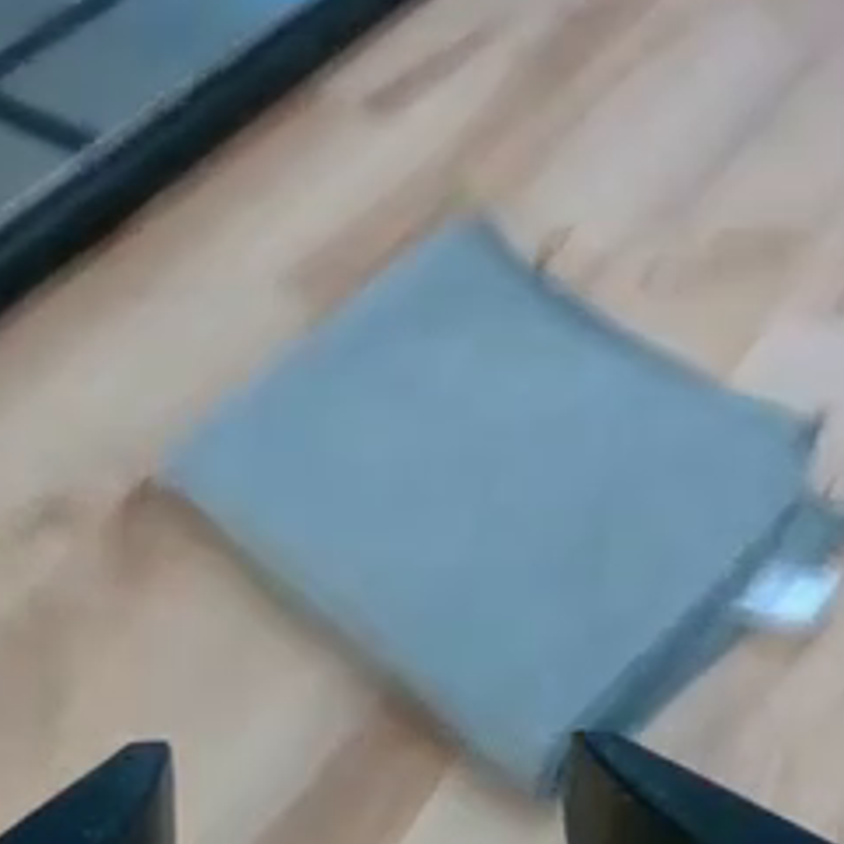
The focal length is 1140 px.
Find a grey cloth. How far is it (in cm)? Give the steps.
Pixel: (516, 502)
Opposite edges: (338, 313), (709, 659)
Size in pixels = √((709 − 338)² + (659 − 313)²) = 507 px
Physical size ≈ 15.9 cm
Depth = focal length × physical size / size in pixels = 1140 × 15.9 / 507 = 35.8 cm
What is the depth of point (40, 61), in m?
2.27
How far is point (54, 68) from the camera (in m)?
2.25
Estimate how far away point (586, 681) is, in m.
0.30
